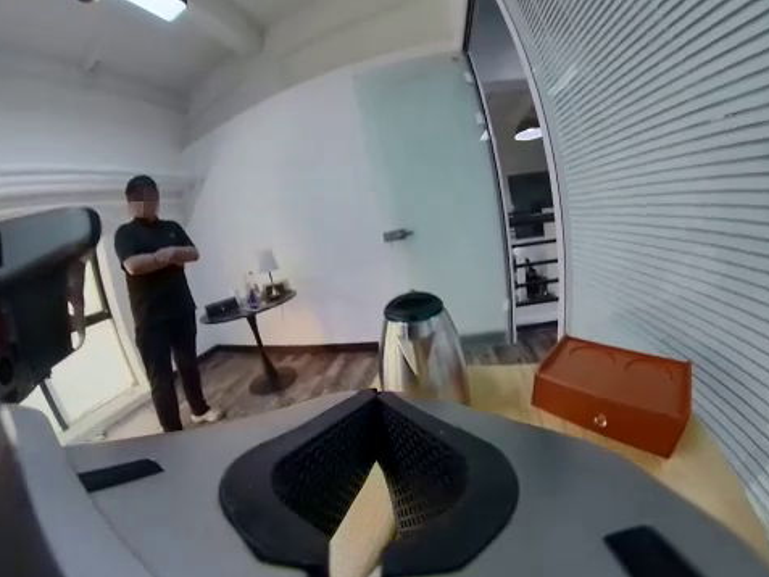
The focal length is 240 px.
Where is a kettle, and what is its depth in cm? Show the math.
Position in the image: (416, 348)
Endpoints: (381, 340), (461, 350)
Size in the image = √((461 - 381)² + (350 - 340)²) = 81 px
Actual size ≈ 12.2 cm
Distance = focal length · actual size / size in the image = 240 · 12.2 / 81 = 36.1 cm
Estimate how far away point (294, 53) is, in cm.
184.2
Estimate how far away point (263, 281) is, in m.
1.988
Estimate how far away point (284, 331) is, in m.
2.338
